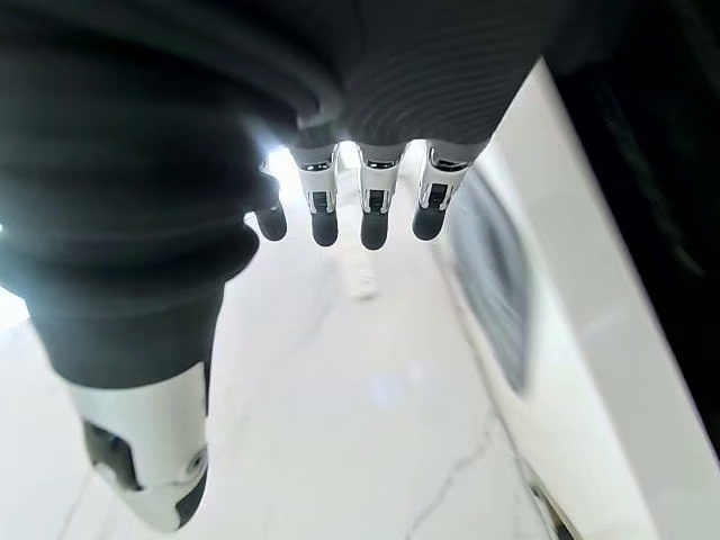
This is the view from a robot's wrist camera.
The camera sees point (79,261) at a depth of 5.2 centimeters.
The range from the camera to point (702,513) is 20.2 centimeters.
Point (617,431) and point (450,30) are 25.2 centimeters apart.
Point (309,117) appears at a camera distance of 6.9 centimeters.
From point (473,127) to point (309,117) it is 3.9 centimeters.
